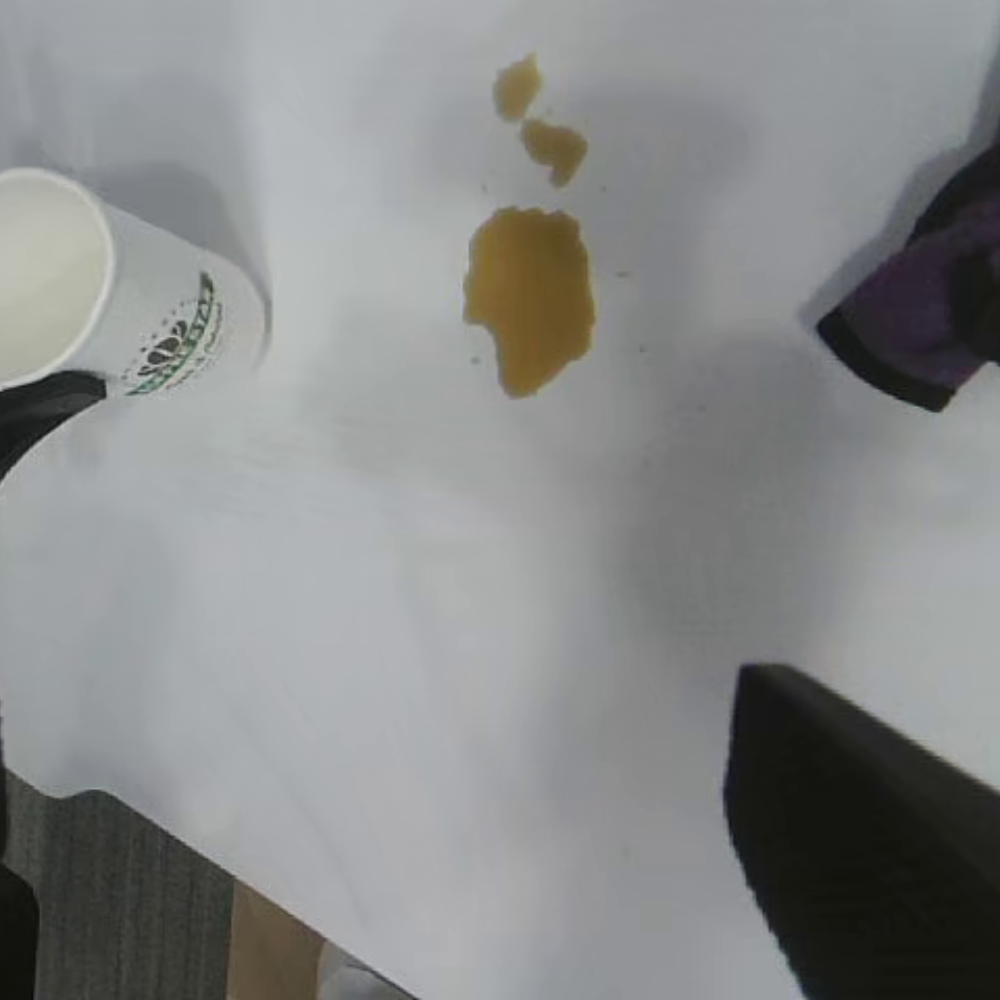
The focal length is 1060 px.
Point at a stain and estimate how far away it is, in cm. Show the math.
Location: (528, 282)
Endpoints: (530, 211), (530, 394)
Size in pixels = 394 - 211 = 183 px
Actual size: about 6.2 cm
Depth = focal length * actual size / size in pixels = 1060 * 6.2 / 183 = 35.9 cm
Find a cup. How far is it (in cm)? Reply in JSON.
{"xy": [32, 280], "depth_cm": 35.4}
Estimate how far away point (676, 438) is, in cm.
32.9
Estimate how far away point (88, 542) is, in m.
0.518
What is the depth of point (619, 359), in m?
0.340
